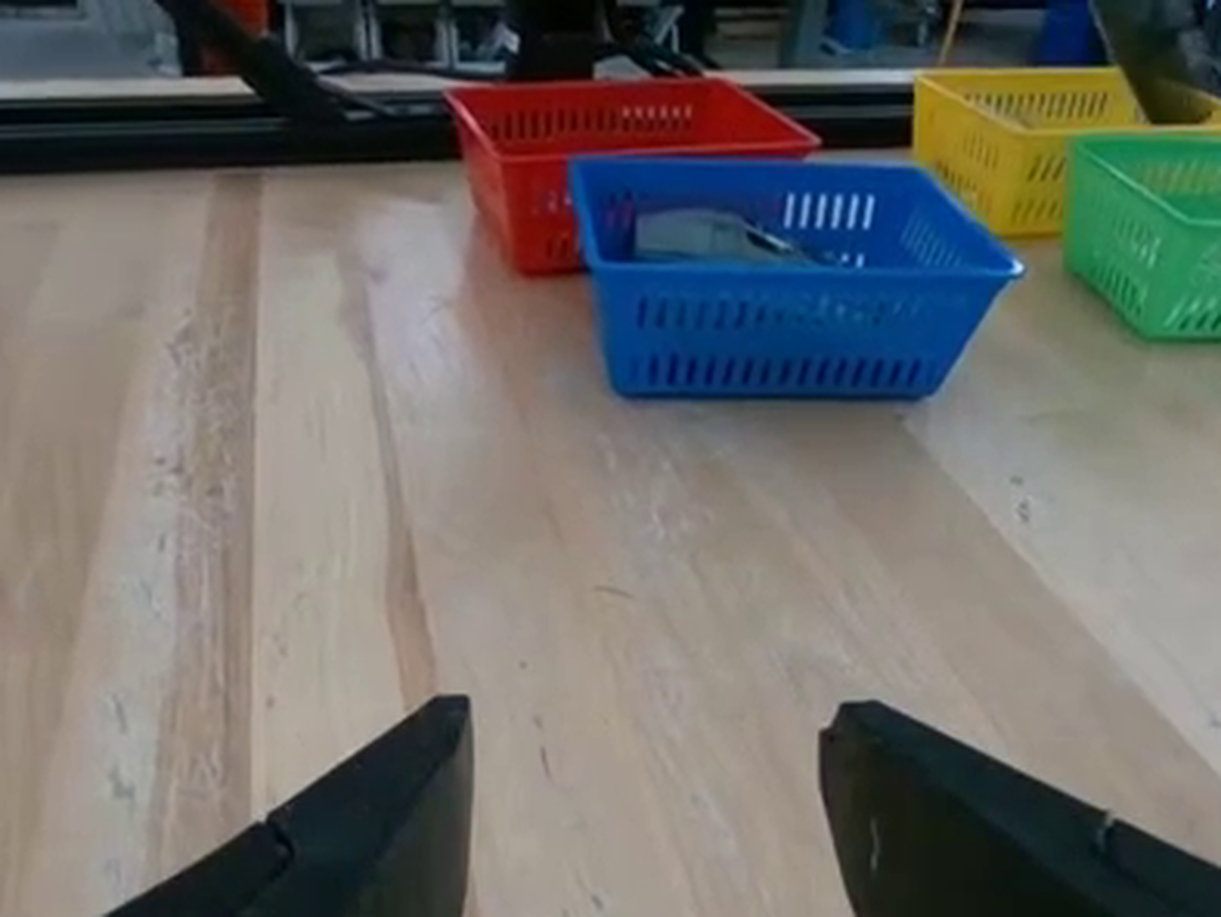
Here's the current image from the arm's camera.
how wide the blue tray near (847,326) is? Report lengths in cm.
Around 14 cm across.
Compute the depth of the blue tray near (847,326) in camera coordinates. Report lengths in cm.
Roughly 36 cm from the viewpoint.
